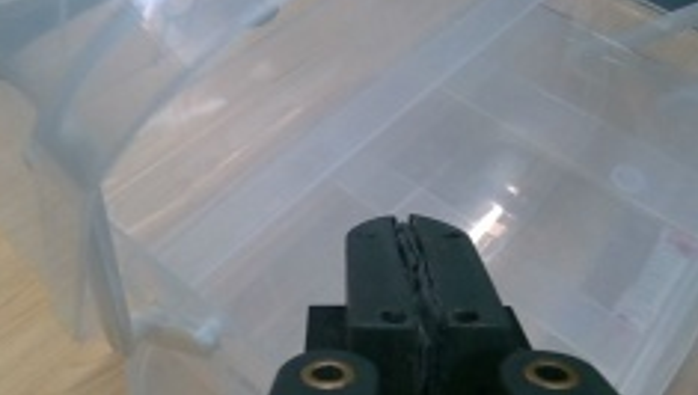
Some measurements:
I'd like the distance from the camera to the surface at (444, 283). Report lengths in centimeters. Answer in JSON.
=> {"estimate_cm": 9.0}
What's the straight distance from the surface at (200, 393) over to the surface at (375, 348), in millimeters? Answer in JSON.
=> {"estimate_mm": 271}
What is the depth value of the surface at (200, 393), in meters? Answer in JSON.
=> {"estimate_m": 0.326}
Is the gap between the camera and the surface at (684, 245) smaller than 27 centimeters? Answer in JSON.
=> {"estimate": false}
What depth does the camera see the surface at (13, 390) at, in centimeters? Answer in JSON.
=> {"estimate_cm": 31.8}
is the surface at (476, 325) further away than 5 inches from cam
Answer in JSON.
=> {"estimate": false}
